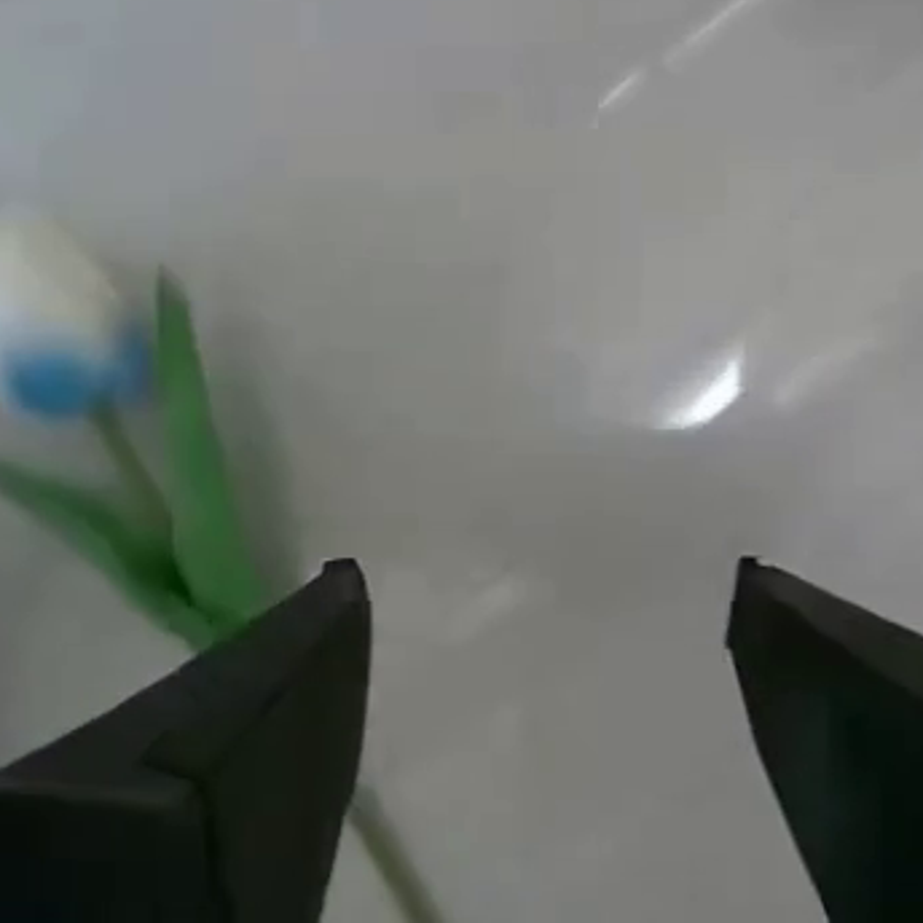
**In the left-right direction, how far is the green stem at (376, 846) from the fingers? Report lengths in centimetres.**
left by 3.5 cm

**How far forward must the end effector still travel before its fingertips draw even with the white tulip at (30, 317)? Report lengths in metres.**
~0.085 m

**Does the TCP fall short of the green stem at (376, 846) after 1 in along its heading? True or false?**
true

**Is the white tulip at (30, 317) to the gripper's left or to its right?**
left

